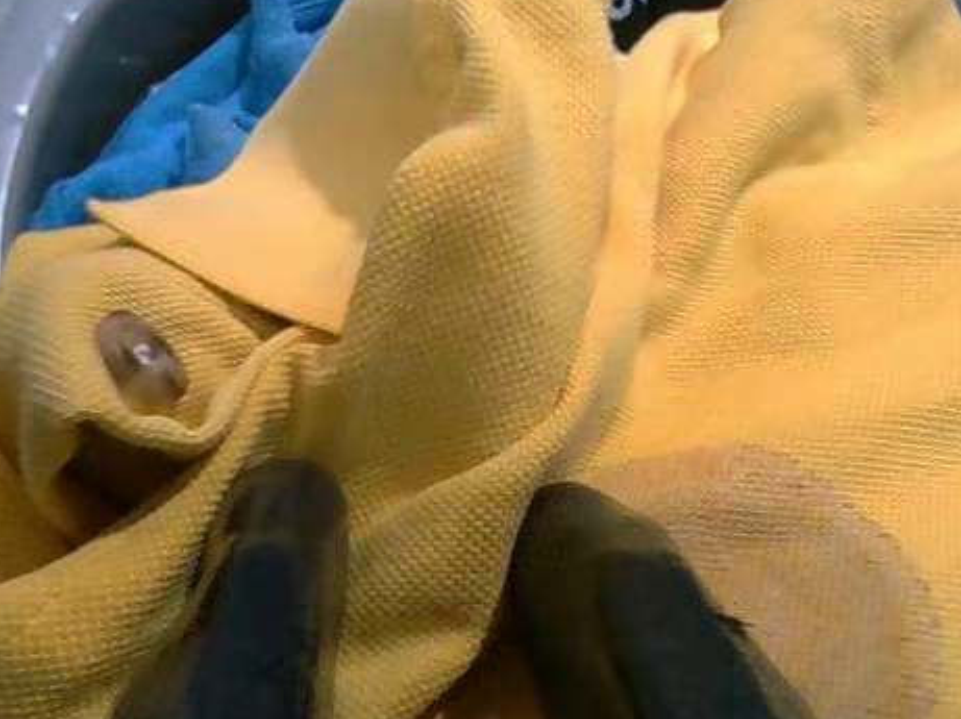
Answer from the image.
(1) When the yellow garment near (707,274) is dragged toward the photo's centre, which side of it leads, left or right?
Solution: Left
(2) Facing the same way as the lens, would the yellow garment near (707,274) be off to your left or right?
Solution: Right
